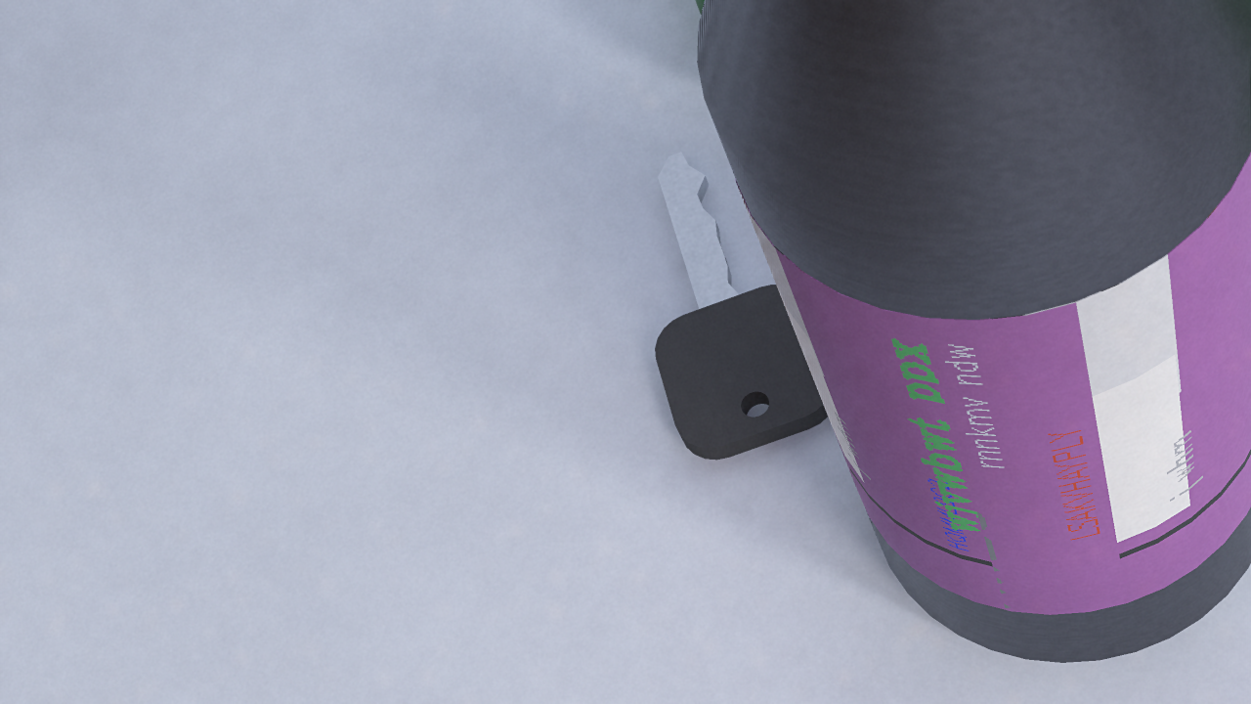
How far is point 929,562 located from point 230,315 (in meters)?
0.13

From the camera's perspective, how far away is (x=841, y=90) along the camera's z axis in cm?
17.0

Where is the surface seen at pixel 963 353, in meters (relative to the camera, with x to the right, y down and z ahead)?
(0.032, 0.000, 0.190)

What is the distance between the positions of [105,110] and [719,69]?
19.3cm

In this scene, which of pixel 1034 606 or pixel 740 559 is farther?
pixel 740 559

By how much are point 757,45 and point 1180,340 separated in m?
0.05

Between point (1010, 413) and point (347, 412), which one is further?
point (347, 412)

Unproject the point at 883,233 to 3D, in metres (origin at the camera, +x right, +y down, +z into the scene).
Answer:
(0.022, -0.010, 0.176)

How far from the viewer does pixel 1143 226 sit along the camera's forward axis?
6.98 inches

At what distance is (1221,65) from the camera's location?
6.78 inches

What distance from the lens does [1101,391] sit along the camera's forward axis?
0.20 metres

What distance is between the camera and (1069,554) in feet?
0.74

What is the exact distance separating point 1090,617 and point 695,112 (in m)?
0.11

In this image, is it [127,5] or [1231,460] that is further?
[127,5]

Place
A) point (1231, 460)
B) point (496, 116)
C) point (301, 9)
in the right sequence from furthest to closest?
point (301, 9) → point (496, 116) → point (1231, 460)

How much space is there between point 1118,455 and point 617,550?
88mm

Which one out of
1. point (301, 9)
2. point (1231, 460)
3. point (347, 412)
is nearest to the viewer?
point (1231, 460)

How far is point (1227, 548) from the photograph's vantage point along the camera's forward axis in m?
0.24

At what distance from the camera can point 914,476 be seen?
0.717ft

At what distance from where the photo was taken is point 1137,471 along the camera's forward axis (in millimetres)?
212

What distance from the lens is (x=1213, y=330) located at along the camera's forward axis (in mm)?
199

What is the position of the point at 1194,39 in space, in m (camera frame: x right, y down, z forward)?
(0.048, -0.026, 0.170)

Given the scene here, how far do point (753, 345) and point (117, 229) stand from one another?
0.378ft
